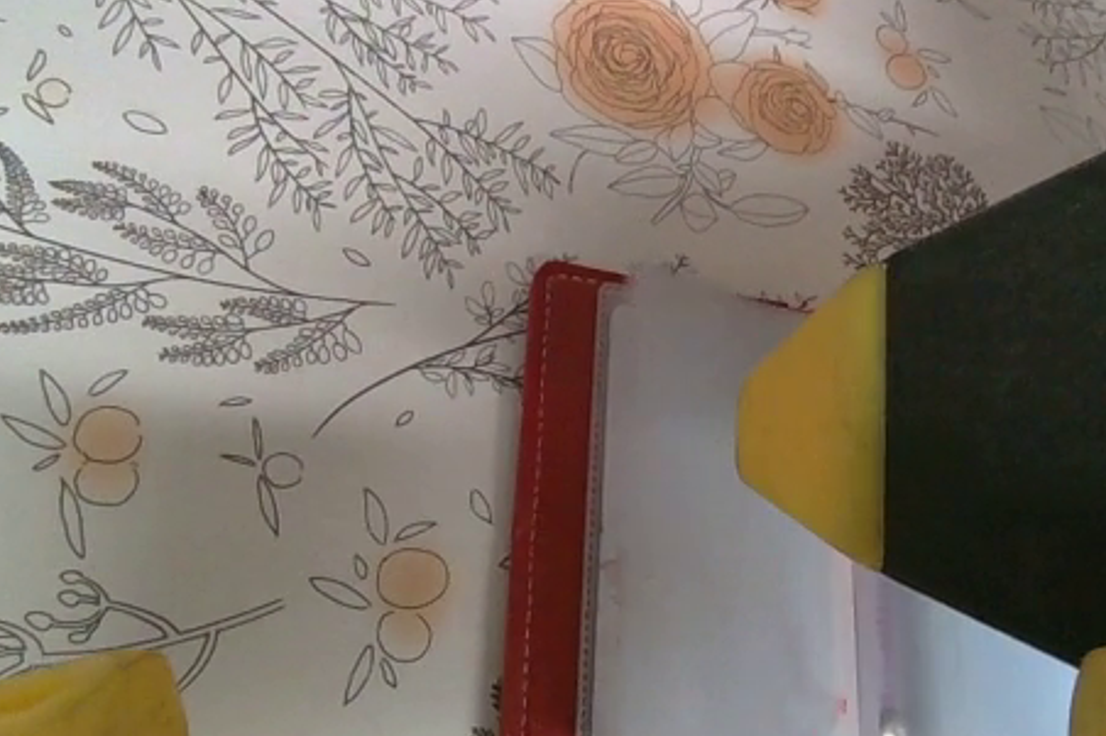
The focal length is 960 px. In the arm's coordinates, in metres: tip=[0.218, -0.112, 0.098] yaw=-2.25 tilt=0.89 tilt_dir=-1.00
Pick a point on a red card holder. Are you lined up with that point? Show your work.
Red card holder: pixel (541, 661)
Spot straight below the gripper: (467, 700)
Gap right in the image: about 0.011 m
Gap up in the image: about 0.007 m
Image right, in the arm's axes = (cos(yaw), sin(yaw)) = (cos(-2.25), sin(-2.25)) = (-0.628, -0.778)
Image up, in the arm's axes = (-sin(yaw), cos(yaw)) = (0.778, -0.628)
Move = gap right * image right + gap up * image up = 0.011 * (-0.628, -0.778) + 0.007 * (0.778, -0.628) = (-0.001, -0.013) m
Target = tip + move = (0.218, -0.112) + (-0.001, -0.013) = (0.217, -0.125) m
Length of the move = sqrt((-0.001)^2 + (-0.013)^2) = 0.013 m
Lined up (within 0.02 m)? 0.013 < 0.02, so yes
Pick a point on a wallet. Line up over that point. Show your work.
Wallet: pixel (705, 666)
Spot straight below the gripper: (467, 700)
Gap right in the image: about 0.043 m
Gap up in the image: about 0.005 m
Image right, in the arm's axes = (cos(yaw), sin(yaw)) = (cos(-2.25), sin(-2.25)) = (-0.628, -0.778)
Image up, in the arm's axes = (-sin(yaw), cos(yaw)) = (0.778, -0.628)
Move = gap right * image right + gap up * image up = 0.043 * (-0.628, -0.778) + 0.005 * (0.778, -0.628) = (-0.023, -0.037) m
Target = tip + move = (0.218, -0.112) + (-0.023, -0.037) = (0.195, -0.149) m
Length of the move = sqrt((-0.023)^2 + (-0.037)^2) = 0.044 m
Lined up before the move (within 0.02 m)? 0.044 >= 0.02, so no
